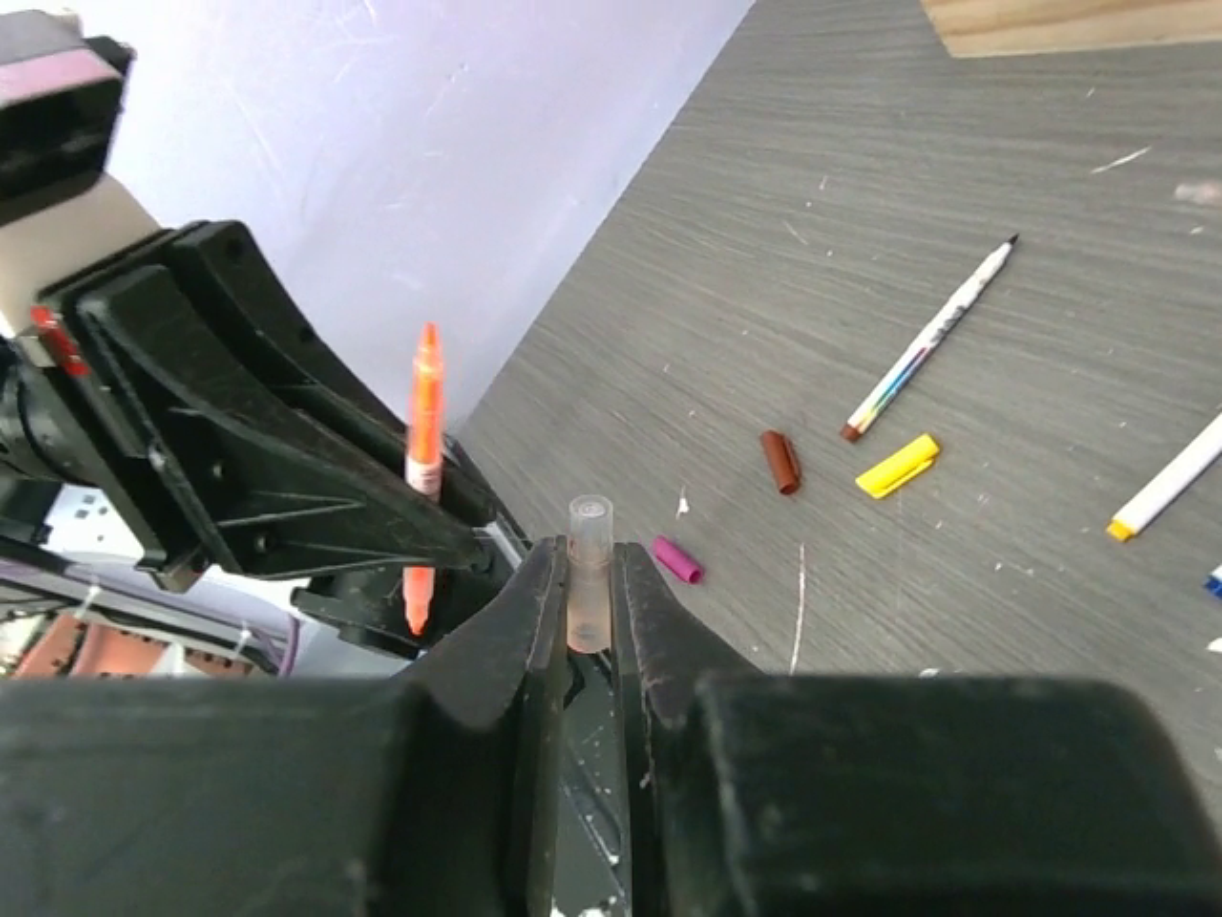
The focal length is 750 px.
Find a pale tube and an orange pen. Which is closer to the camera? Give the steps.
Pale tube: at (592, 539), depth ≈ 13.7 cm
Orange pen: at (426, 367), depth ≈ 19.8 cm
Depths: 13.7 < 19.8
Answer: pale tube
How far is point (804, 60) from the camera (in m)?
0.593
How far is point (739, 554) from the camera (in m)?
0.432
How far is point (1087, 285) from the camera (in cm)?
35.1
